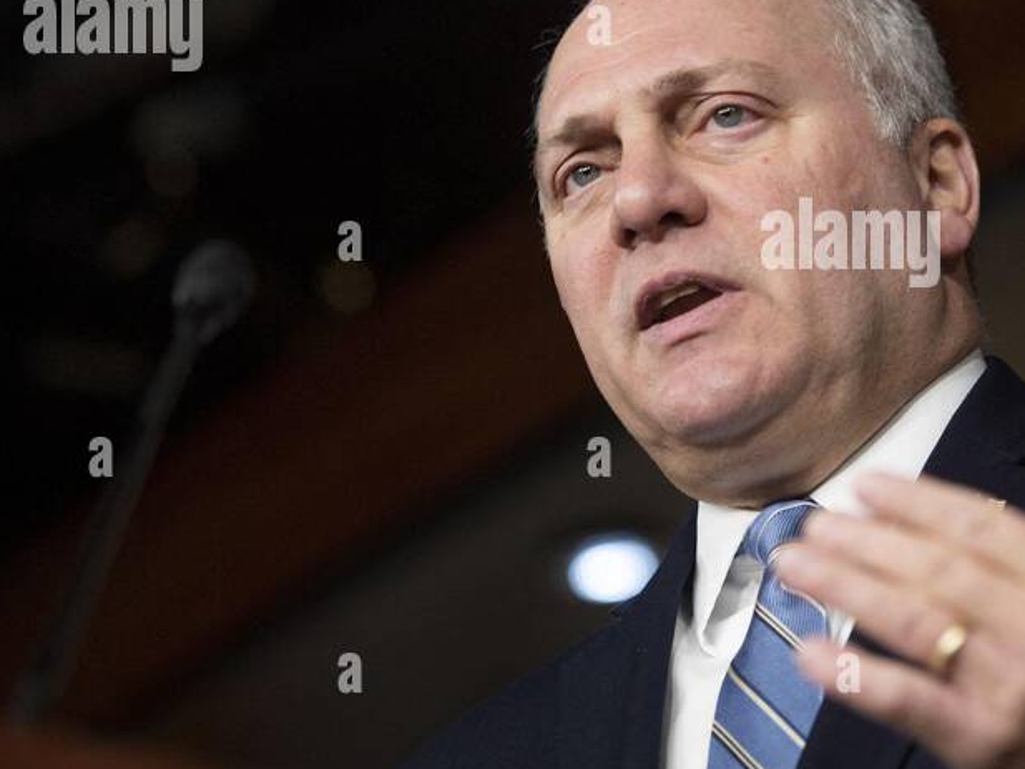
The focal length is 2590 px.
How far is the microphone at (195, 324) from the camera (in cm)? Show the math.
Opposite edges: (235, 241), (10, 711)
Real span across the view ≈ 39.5 cm
Span in the image = sqrt((235 - 10)^2 + (711 - 241)^2) = 521 px
Depth = focal length * real span / span in the image = 2590 * 39.5 / 521 = 196.4 cm
